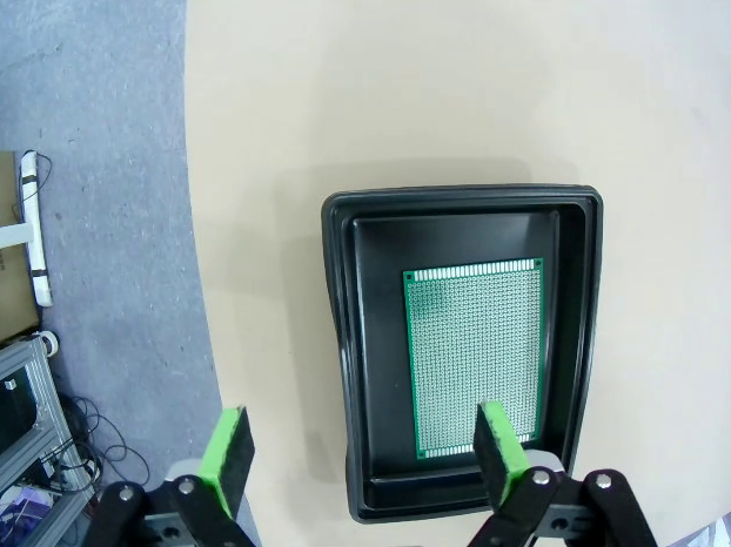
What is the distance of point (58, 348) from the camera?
1.097 metres

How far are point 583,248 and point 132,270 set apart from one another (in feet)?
3.733

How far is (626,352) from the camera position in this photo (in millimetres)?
238

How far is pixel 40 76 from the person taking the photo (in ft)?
2.981

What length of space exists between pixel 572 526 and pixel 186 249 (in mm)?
1094

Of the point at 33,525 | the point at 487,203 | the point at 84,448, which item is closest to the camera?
the point at 487,203

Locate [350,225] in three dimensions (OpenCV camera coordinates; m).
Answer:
(-0.007, -0.023, 0.208)

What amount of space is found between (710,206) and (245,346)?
0.316m

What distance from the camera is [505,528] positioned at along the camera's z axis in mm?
72

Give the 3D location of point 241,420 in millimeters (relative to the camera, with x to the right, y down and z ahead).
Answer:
(-39, 46, 124)

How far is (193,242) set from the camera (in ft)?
3.401

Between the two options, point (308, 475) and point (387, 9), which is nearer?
point (387, 9)

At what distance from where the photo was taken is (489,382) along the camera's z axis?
0.235 meters

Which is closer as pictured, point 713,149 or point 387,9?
point 387,9

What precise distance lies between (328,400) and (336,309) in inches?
2.84

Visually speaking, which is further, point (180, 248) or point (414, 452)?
point (180, 248)

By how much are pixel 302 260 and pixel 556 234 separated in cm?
13.7

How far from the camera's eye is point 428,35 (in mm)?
196

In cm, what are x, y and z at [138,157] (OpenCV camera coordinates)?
(-59.8, -30.8, 98.4)

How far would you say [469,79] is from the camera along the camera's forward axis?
0.202 meters

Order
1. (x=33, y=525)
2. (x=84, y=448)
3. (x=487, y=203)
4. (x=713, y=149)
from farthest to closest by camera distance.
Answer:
1. (x=84, y=448)
2. (x=33, y=525)
3. (x=713, y=149)
4. (x=487, y=203)

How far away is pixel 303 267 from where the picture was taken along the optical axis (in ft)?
0.719

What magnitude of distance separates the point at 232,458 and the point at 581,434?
0.240 m
